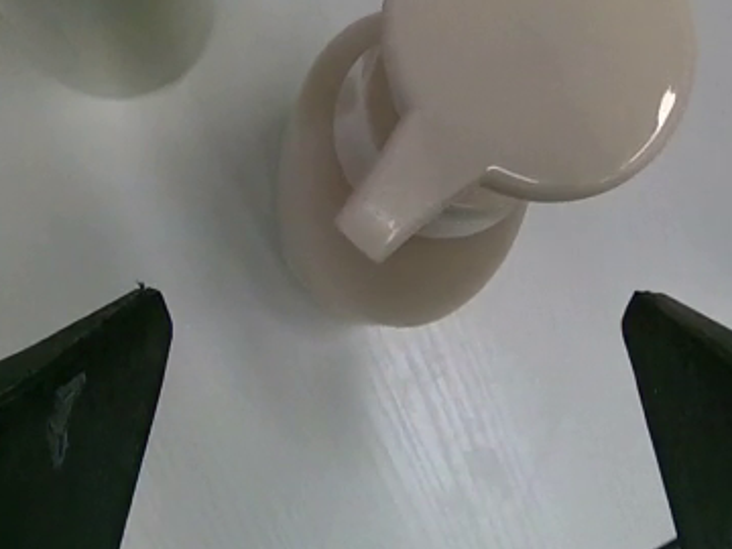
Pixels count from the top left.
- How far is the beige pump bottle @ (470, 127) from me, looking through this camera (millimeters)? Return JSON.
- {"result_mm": 108}
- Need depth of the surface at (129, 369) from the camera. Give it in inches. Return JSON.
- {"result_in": 5.2}
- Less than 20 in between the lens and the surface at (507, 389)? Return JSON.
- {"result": true}
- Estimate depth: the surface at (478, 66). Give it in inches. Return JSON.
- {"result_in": 4.3}
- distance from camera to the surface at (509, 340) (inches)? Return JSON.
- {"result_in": 12.4}
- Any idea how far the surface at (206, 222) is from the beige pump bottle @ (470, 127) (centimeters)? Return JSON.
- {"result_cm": 20.7}
